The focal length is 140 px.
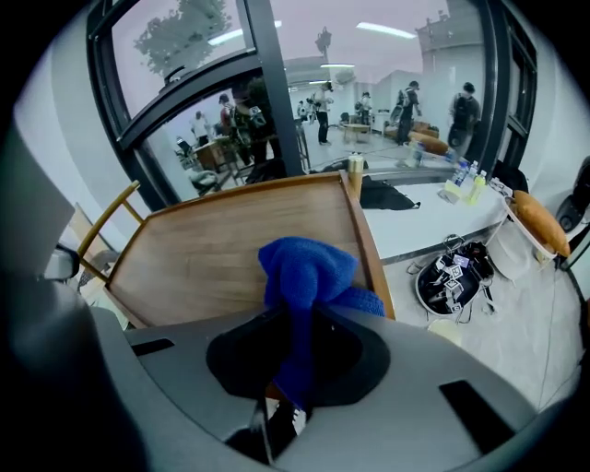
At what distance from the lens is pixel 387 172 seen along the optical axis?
0.730 meters

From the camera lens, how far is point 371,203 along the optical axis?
1.929 feet

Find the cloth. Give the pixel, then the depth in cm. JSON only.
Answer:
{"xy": [308, 272], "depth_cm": 9.8}

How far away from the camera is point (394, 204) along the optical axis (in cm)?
55.9

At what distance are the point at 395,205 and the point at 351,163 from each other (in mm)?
500

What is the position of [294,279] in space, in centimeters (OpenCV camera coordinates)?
(-0.5, 3.2, 9.7)

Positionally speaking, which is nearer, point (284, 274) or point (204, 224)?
point (284, 274)

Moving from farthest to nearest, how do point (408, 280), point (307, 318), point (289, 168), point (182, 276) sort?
point (408, 280) > point (289, 168) > point (182, 276) > point (307, 318)

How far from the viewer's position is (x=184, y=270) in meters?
0.177

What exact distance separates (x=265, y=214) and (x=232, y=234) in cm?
6.1

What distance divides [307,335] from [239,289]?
91mm

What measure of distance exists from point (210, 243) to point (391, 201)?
0.683m

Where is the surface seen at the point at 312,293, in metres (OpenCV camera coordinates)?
(0.008, 0.042, 0.095)

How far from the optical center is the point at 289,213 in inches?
8.21

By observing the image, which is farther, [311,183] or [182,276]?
[311,183]

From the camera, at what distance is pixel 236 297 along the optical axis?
0.448 ft

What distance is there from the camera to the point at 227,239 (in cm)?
20.1

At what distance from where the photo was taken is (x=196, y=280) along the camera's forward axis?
0.160m
